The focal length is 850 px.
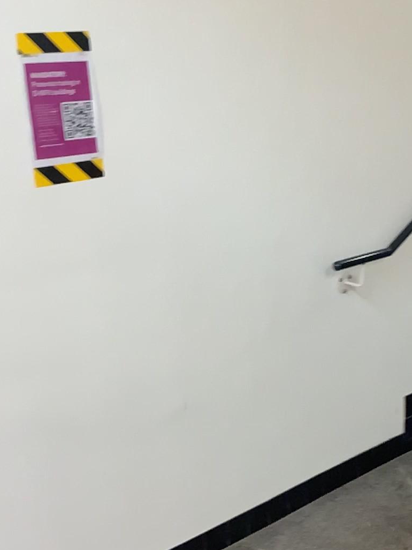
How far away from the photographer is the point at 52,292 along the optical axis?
229cm

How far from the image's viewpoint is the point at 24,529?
91.4 inches

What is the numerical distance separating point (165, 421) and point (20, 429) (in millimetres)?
492

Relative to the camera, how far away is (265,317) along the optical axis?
9.27ft

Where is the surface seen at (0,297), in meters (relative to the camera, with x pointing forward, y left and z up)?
(2.19, 0.52, -0.06)

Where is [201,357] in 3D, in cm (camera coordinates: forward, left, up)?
(266, 1, -26)

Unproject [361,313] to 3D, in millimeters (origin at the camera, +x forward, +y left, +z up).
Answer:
(3165, -581, -142)

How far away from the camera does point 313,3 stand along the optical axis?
2.78 metres

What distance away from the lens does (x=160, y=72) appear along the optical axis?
2.42m

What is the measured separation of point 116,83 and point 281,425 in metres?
1.31

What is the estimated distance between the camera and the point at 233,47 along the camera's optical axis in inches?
102

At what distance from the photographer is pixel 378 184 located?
313 centimetres

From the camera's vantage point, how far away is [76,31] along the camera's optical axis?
2221 mm

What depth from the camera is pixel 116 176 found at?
2370mm
